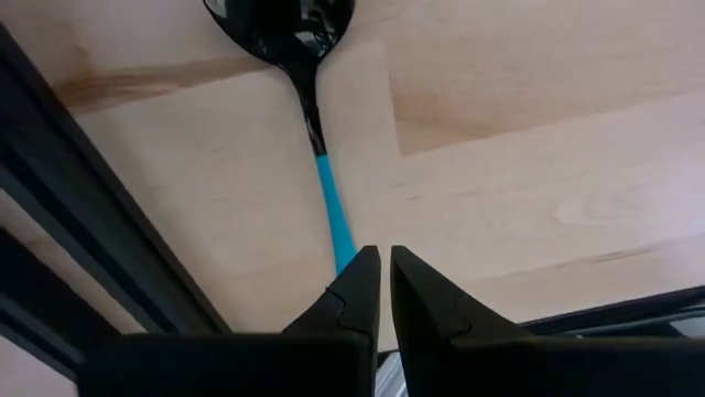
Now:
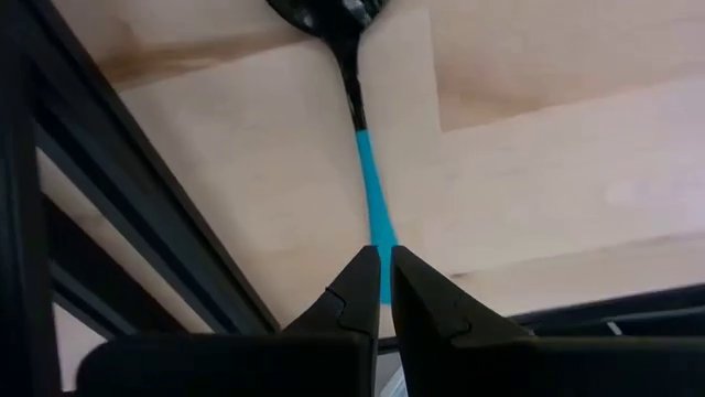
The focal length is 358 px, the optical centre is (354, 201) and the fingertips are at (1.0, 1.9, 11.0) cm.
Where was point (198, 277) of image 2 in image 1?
[160, 303]
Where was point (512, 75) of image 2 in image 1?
[465, 103]
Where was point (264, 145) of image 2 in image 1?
[227, 169]
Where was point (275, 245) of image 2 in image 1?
[240, 267]
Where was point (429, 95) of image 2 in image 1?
[387, 121]
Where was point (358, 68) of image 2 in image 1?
[317, 96]
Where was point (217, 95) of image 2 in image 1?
[179, 121]
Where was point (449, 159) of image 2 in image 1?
[409, 181]
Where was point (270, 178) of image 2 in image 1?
[233, 201]
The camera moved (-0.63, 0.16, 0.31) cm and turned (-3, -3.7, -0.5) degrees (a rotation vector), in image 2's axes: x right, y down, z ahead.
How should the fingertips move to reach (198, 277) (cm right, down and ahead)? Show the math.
Match in image 1: (160, 303)
Lens distortion: small
With the camera's turn undone = (160, 303) rotated by (3, 3.7, 0.5) degrees = (190, 279)
Disparity in x = 190 - 198 = -8 px, too small to triangulate
Estimated depth: about 17.5 cm
Right of the camera = (x - centre x) * depth / focal length = (198 - 354) * 17.5 / 358 = -7.6 cm
Down from the camera = (y - centre y) * depth / focal length = (277 - 201) * 17.5 / 358 = 3.7 cm
Offset = (right, down, depth) - fingertips = (-7.6, 3.7, 17.5) - (1.0, 1.9, 11.0) = (-8.6, 1.8, 6.5) cm
Between the fingers? no
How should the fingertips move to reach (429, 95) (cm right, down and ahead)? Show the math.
Match in image 1: (387, 121)
Lens distortion: small
With the camera's turn undone = (387, 121) rotated by (3, 3.7, 0.5) degrees = (412, 101)
Disparity in x = 412 - 429 = -17 px
Pixels from centre = 412 - 354 = 58 px
Depth = (focal length * move right - pixels from centre * move ahead) / disparity = (358 * (-0.63) - 58 * 0.31) / (-17) = (-225.54 - 17.98) / (-17) = -243.52 / (-17) = 14.3 cm
Right of the camera = (x - centre x) * depth / focal length = (429 - 354) * 14.3 / 358 = 3.0 cm
Down from the camera = (y - centre y) * depth / focal length = (95 - 201) * 14.3 / 358 = -4.2 cm
Offset = (right, down, depth) - fingertips = (3.0, -4.2, 14.3) - (1.0, 1.9, 11.0) = (2.0, -6.1, 3.3) cm
Between the fingers? no
